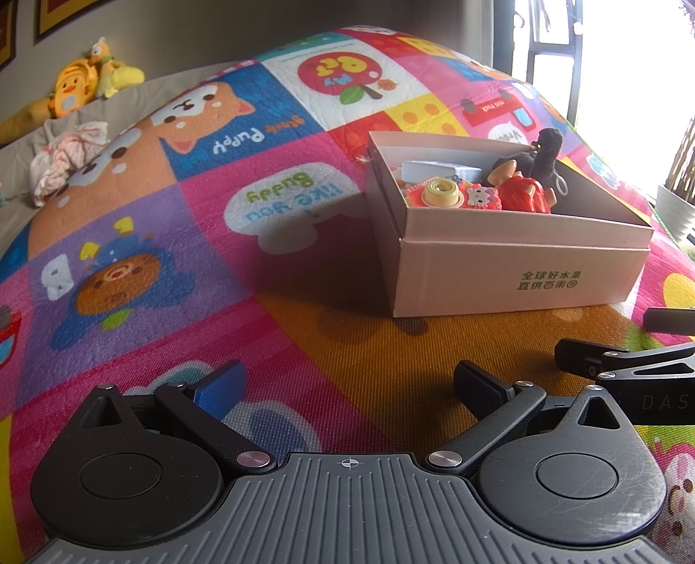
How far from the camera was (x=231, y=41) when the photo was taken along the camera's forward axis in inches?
36.13

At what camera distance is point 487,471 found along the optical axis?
0.055 m

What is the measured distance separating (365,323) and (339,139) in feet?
0.933

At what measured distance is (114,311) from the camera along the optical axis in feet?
0.621

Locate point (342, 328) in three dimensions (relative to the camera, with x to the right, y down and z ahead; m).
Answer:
(-0.003, 0.024, 0.182)

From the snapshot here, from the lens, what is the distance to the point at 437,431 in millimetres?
130

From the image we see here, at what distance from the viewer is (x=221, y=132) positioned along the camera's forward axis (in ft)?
1.117

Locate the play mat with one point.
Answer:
[173,242]

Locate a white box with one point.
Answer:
[439,169]

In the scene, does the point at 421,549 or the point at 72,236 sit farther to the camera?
the point at 72,236

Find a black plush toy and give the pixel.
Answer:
[544,152]

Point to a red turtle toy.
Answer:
(521, 195)

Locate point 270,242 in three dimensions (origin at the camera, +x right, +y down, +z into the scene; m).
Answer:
(-0.063, -0.036, 0.257)

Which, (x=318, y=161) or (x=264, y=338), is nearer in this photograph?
(x=264, y=338)

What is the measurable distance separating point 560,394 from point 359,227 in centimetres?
20.0

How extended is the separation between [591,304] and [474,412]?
153 mm

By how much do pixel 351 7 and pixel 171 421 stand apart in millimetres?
1398

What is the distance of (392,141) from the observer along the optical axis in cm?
29.9

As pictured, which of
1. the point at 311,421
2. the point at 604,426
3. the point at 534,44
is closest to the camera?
the point at 604,426

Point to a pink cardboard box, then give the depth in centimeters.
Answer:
(516,277), 16.8 centimeters

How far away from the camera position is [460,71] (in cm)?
46.2

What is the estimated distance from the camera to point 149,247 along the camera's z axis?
26.2 cm
